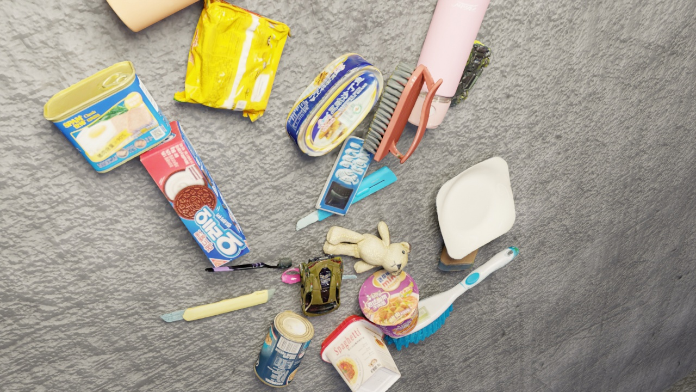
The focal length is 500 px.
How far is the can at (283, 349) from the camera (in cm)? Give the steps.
Edge pixels: (299, 315), (266, 384)
Physical size parallel to the image plane ~ 13.5 cm
Size in the image = sqrt((299 - 266)**2 + (384 - 315)**2) = 76 px
Distance = focal length * physical size / size in the image = 500 * 13.5 / 76 = 88.8 cm
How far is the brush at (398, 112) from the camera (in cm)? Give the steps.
Edge pixels: (418, 65), (383, 157)
Physical size parallel to the image plane ~ 13.6 cm
Size in the image = sqrt((418 - 383)**2 + (157 - 65)**2) = 98 px
Distance = focal length * physical size / size in the image = 500 * 13.6 / 98 = 69.4 cm
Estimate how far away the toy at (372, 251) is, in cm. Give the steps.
Edge pixels: (323, 244), (410, 249)
Physical size parallel to the image plane ~ 14.7 cm
Size in the image = sqrt((410 - 323)**2 + (249 - 244)**2) = 87 px
Distance = focal length * physical size / size in the image = 500 * 14.7 / 87 = 84.5 cm
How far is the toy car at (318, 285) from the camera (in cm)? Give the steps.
Edge pixels: (321, 256), (321, 315)
Physical size parallel to the image plane ~ 9.7 cm
Size in the image = 315 - 256 = 59 px
Distance = focal length * physical size / size in the image = 500 * 9.7 / 59 = 82.2 cm
